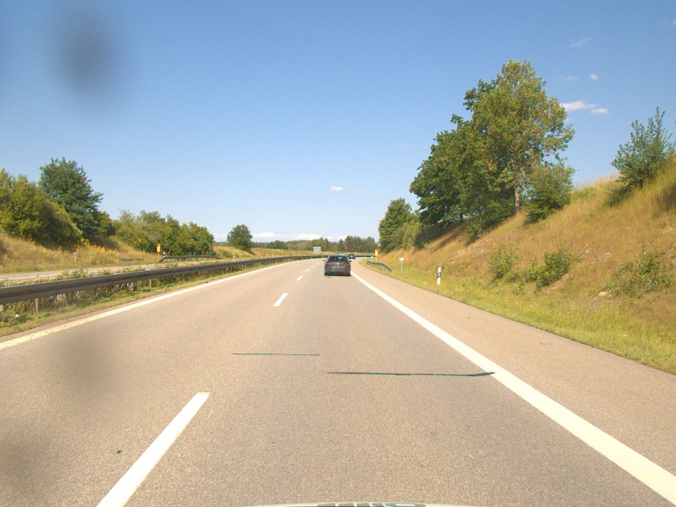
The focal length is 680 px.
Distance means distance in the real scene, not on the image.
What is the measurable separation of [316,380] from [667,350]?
5.80 m

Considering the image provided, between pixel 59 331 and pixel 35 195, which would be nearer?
pixel 59 331

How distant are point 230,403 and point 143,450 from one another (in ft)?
5.19

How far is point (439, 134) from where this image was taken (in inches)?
3062

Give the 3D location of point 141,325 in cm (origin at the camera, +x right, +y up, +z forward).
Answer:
(-381, -134, 1321)

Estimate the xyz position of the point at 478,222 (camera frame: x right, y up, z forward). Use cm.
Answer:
(1157, 244, 5605)

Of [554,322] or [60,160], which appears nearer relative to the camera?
[554,322]

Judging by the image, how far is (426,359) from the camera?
32.8 ft

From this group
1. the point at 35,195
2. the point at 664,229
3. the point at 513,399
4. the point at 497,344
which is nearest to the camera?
the point at 513,399

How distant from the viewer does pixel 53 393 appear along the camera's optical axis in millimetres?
7046

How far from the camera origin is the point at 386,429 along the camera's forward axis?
5958 millimetres

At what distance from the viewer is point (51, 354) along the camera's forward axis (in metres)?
9.57

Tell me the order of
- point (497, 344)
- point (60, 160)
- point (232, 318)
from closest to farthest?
point (497, 344)
point (232, 318)
point (60, 160)

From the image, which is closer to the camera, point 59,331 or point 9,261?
point 59,331

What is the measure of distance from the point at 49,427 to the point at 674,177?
1119 inches

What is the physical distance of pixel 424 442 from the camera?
5.58 metres

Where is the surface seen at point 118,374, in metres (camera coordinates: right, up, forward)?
(-2.64, -1.38, 8.21)

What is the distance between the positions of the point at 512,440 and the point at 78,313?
467 inches

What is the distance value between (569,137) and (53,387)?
49.7 meters

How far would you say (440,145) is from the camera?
75510 mm

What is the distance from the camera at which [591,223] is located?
32346 millimetres

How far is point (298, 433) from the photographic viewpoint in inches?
230

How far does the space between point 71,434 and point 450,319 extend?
38.1 feet
